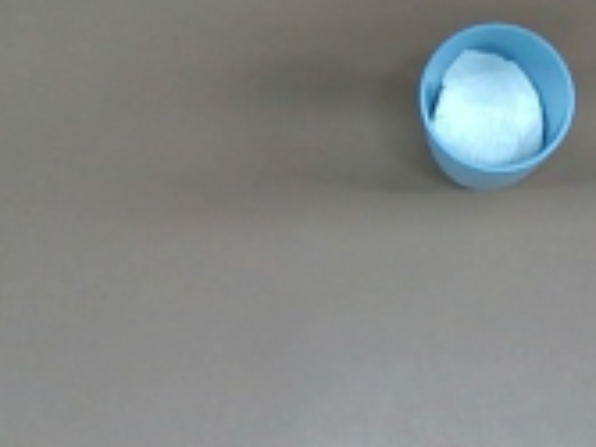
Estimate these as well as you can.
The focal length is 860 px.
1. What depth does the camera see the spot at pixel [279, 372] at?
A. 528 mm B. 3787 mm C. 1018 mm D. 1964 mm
A. 528 mm
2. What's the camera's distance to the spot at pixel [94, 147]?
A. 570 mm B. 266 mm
A. 570 mm
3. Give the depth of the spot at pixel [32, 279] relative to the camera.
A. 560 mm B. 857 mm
A. 560 mm
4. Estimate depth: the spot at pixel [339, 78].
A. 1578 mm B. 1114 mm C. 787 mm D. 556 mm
D. 556 mm
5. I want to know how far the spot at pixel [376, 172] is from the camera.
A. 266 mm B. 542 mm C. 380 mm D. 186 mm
B. 542 mm
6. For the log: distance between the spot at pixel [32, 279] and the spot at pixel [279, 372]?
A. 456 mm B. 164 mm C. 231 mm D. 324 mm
B. 164 mm
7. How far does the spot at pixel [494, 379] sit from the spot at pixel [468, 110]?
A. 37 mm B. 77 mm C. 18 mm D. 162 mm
D. 162 mm
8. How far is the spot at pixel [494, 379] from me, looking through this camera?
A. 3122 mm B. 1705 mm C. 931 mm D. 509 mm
D. 509 mm
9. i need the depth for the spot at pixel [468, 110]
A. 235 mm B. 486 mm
B. 486 mm
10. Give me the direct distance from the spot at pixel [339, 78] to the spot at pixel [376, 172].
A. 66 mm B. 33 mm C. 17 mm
A. 66 mm
